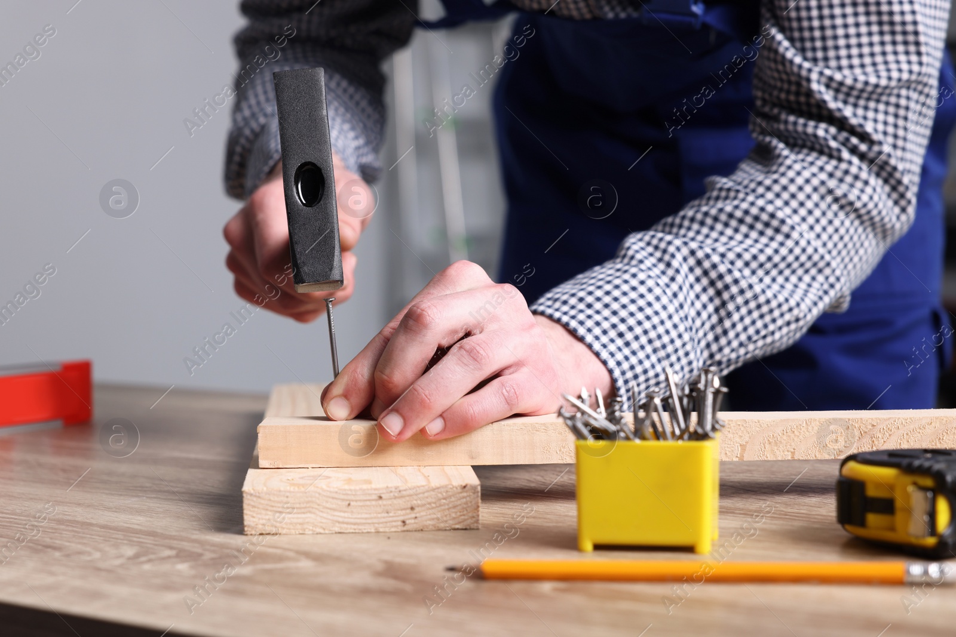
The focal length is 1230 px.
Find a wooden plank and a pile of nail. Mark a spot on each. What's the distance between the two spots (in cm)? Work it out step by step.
Wooden plank: pixel (361, 499), depth ~ 42.9 cm
Pile of nail: pixel (651, 412), depth ~ 40.2 cm
Gap across the image ~ 10.3 cm
Depth gap = 42.9 - 40.2 = 2.7 cm
Distance = sqrt(gap across the image**2 + depth gap**2) = sqrt(10.3**2 + 2.7**2) = 10.6 cm
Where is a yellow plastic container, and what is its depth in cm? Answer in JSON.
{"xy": [646, 494], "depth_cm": 39.5}
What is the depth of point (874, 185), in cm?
58.2
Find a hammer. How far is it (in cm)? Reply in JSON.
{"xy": [310, 185], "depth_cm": 50.1}
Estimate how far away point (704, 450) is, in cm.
39.2
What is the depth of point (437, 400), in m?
0.461
